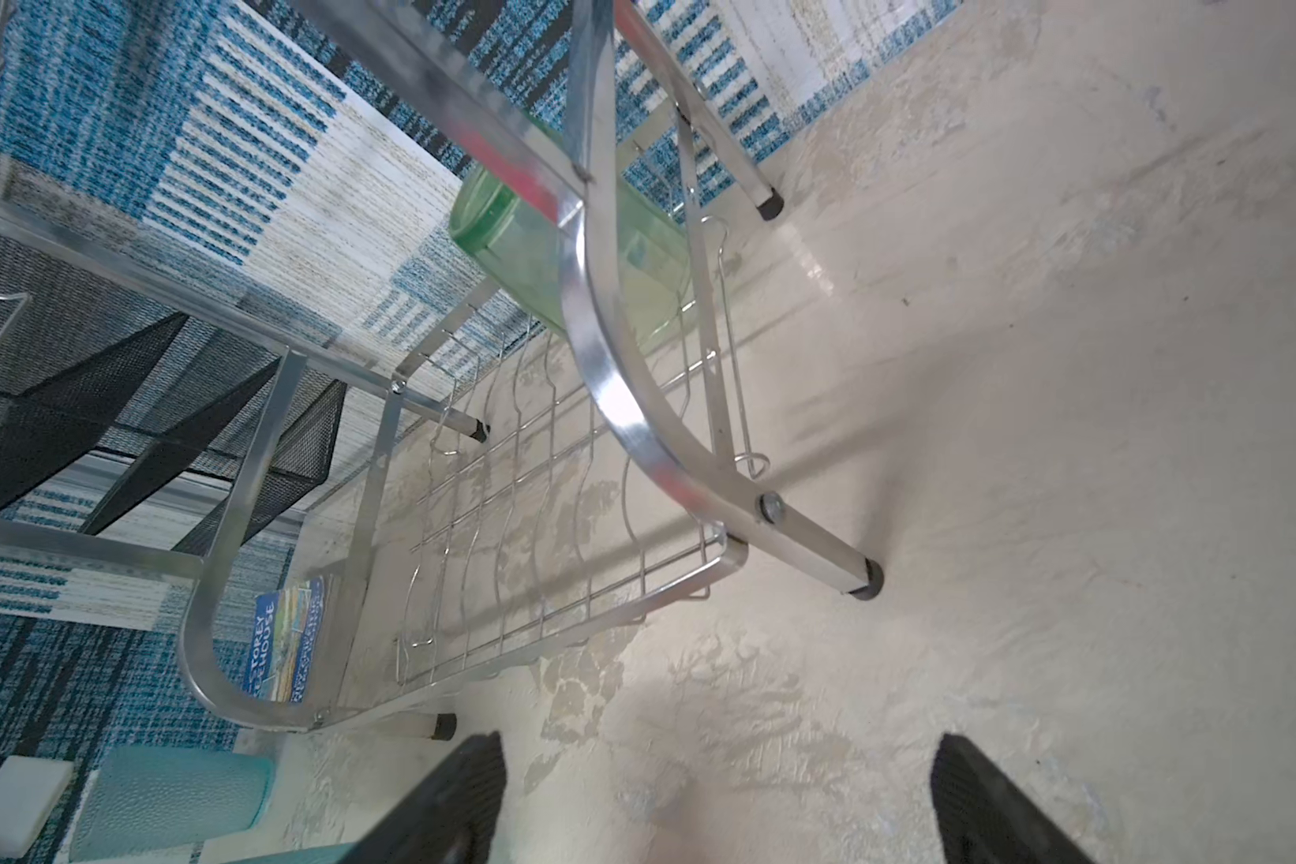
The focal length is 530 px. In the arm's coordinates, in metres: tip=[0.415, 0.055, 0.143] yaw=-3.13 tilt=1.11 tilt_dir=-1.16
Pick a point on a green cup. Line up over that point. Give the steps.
Green cup: at (524, 245)
Spot straight below the gripper: (937, 774)
Offset right in the picture: about -0.092 m
Offset up in the picture: about 0.185 m
Picture right, in the arm's axes = (cos(yaw), sin(yaw)) = (cos(-3.13), sin(-3.13)) = (-1.000, -0.012)
Picture up, in the arm's axes = (-sin(yaw), cos(yaw)) = (0.012, -1.000)
Move = offset right * picture right + offset up * picture up = -0.092 * (-1.000, -0.012) + 0.185 * (0.012, -1.000) = (0.094, -0.184) m
Goal = tip + move = (0.415, 0.055) + (0.094, -0.184) = (0.509, -0.129) m
Length of the move = sqrt(0.094^2 + (-0.184)^2) = 0.207 m
Already lined up (within 0.02 m)? 0.207 >= 0.02, so no
